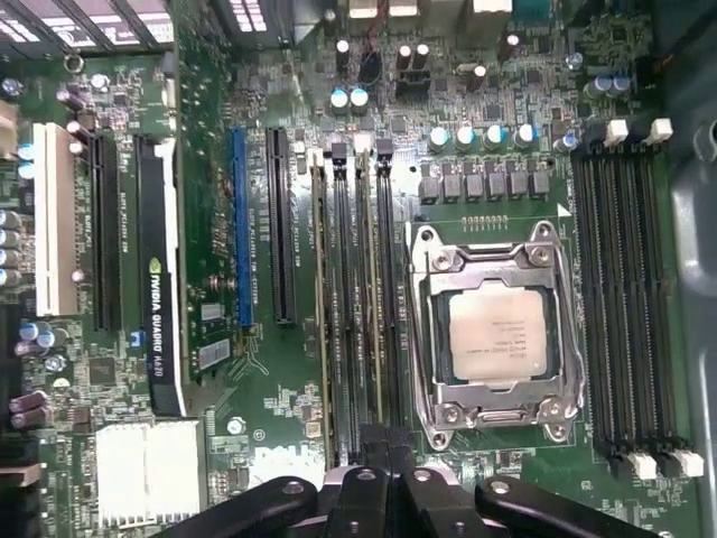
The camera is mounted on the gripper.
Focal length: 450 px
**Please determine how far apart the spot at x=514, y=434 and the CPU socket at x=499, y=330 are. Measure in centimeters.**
4.9 centimeters.

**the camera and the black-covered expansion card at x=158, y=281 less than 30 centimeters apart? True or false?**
True.

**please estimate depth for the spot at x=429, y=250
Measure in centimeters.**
20.5 centimeters.

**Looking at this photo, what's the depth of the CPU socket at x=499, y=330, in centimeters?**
20.0 centimeters.

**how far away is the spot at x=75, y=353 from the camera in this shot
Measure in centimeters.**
20.4 centimeters.

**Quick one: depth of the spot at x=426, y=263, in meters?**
0.206 meters.

